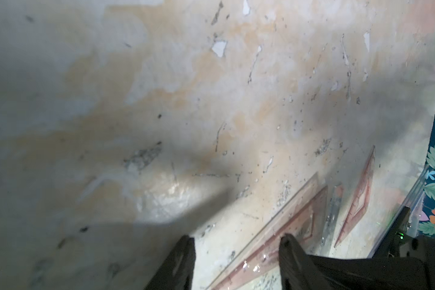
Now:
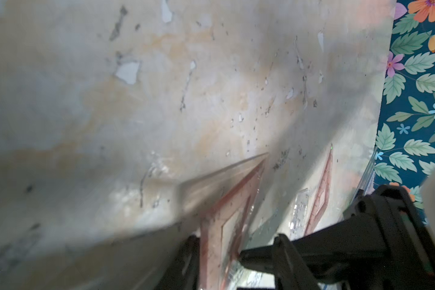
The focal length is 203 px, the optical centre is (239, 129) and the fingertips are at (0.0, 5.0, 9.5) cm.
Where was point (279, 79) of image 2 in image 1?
[325, 71]
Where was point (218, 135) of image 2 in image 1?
[272, 109]
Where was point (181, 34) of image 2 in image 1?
[254, 24]
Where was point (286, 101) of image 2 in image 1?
[330, 92]
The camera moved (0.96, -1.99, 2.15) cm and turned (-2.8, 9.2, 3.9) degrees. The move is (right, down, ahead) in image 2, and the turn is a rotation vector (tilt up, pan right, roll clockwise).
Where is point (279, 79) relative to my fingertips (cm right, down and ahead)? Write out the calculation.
In image 1: (325, 71)
Lens distortion: small
With the camera's turn undone = (325, 71) rotated by (2.8, -9.2, -3.9) degrees = (285, 59)
Parallax in y = 59 - 79 = -20 px
Pixels from centre = 59 - 129 = -70 px
Depth = (focal length × move down - pixels from centre × move ahead) / parallax = (203 × (-1.99) - (-70) × 2.15) / (-20) = (-403.97 - (-150.5)) / (-20) = -253.47 / (-20) = 12.7 cm
Right of the camera ≈ 2.5 cm
Down from the camera ≈ -2.9 cm
Offset = (right, down, depth) - fingertips = (2.5, -2.9, 12.7) - (0.0, 5.0, 9.5) = (2.5, -7.9, 3.2) cm
If I closed now, would that point be between the fingertips? no
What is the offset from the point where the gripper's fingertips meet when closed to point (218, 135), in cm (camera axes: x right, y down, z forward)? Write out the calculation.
In image 1: (272, 109)
Lens distortion: small
With the camera's turn undone = (272, 109) rotated by (2.8, -9.2, -3.9) degrees = (237, 98)
Parallax in y = 98 - 135 = -37 px
Pixels from centre = 98 - 129 = -31 px
Depth = (focal length × move down - pixels from centre × move ahead) / parallax = (203 × (-1.99) - (-31) × 2.15) / (-37) = (-403.97 - (-66.65)) / (-37) = -337.32 / (-37) = 9.1 cm
Right of the camera = (x - centre x) × depth / focal length = (218 - 239) × 9.1 / 203 = -0.9 cm
Down from the camera = (y - centre y) × depth / focal length = (135 - 129) × 9.1 / 203 = 0.3 cm
Offset = (right, down, depth) - fingertips = (-0.9, 0.3, 9.1) - (0.0, 5.0, 9.5) = (-0.9, -4.7, -0.4) cm
If I closed now, would that point be between the fingertips? no
